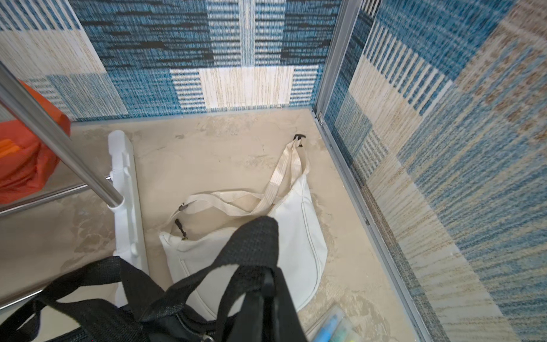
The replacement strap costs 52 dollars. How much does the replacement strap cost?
52 dollars
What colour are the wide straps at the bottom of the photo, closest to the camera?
The straps closest to the camera are black.
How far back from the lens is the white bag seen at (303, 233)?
372 mm
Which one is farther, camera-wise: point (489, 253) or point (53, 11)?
point (53, 11)
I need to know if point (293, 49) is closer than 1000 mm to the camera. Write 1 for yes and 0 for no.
1
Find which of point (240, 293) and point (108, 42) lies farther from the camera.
point (108, 42)
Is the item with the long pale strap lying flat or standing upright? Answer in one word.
Flat
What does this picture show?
A white bag with a strap lies on a beige surface beside blue and cream patterned panels, with black straps in the foreground and an orange item behind a metal rail on the left.
